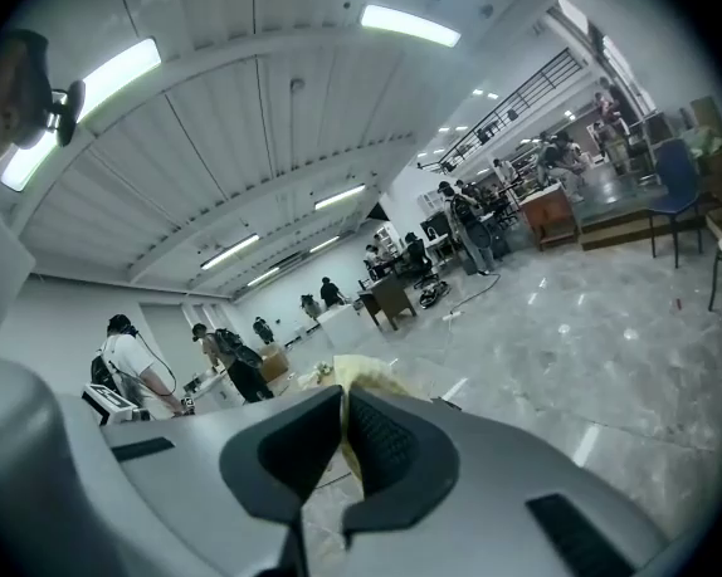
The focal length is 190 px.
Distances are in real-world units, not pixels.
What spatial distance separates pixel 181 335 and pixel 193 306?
1.017m

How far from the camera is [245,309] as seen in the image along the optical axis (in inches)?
180.80

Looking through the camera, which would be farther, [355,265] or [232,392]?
[355,265]

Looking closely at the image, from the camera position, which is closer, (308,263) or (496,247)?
(496,247)

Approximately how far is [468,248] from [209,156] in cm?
363.0

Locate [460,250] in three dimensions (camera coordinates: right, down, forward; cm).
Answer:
(229.1, -87.0, 410.4)

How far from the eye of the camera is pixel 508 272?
232.6 centimetres

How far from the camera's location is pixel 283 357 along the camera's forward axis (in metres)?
4.135

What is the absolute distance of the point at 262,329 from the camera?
4.581 meters

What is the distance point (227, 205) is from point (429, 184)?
524.7 cm

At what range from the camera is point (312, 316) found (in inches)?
193.88

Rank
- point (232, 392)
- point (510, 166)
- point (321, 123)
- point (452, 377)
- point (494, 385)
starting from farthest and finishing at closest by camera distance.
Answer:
point (510, 166) → point (232, 392) → point (321, 123) → point (452, 377) → point (494, 385)

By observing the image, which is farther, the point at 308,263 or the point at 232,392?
the point at 308,263

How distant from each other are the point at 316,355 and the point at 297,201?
10.497 feet

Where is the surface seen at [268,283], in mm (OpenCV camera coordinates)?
(-2483, -147, 4800)

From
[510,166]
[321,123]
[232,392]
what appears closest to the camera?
[321,123]

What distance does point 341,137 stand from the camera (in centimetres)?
242.2

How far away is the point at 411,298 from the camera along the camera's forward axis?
3.850 m

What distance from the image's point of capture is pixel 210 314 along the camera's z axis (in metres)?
4.173

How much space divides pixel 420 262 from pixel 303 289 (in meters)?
3.031

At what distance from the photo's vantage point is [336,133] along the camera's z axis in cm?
229.1

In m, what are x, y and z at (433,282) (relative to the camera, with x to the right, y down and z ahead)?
(1.595, -0.144, 4.096)

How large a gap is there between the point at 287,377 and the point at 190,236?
2.996 meters
